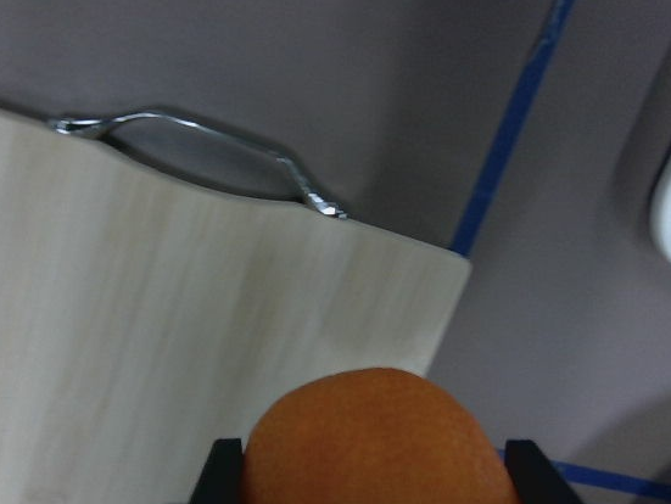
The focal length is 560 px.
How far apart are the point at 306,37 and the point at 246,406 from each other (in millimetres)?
154

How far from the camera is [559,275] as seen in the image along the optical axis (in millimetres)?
264

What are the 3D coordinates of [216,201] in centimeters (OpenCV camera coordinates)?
(-4.6, -2.0, 21.9)

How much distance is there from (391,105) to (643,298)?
15.6 centimetres

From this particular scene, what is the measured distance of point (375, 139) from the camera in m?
0.234

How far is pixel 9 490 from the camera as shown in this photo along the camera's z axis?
235mm

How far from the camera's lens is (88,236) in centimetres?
21.5

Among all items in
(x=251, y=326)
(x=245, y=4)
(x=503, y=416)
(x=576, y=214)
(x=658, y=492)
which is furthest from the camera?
(x=658, y=492)

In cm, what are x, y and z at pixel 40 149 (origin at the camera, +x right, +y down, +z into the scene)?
(-10.8, -3.8, 20.5)

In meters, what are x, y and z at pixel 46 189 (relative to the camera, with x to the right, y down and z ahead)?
(-0.107, -0.023, 0.209)

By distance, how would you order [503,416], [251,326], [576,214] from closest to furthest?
[251,326]
[576,214]
[503,416]

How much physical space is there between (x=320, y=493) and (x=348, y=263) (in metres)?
0.123

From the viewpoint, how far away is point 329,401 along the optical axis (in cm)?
14.4

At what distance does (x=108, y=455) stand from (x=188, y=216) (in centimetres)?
11.0

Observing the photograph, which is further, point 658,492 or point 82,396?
point 658,492

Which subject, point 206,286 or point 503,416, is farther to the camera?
point 503,416

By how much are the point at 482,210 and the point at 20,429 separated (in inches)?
8.50

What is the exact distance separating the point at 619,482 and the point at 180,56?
0.301m

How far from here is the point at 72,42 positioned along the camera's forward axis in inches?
8.15

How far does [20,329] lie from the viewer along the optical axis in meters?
0.219

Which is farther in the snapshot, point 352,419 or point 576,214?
point 576,214

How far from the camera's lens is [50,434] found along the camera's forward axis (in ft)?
0.759

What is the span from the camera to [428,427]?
0.130m
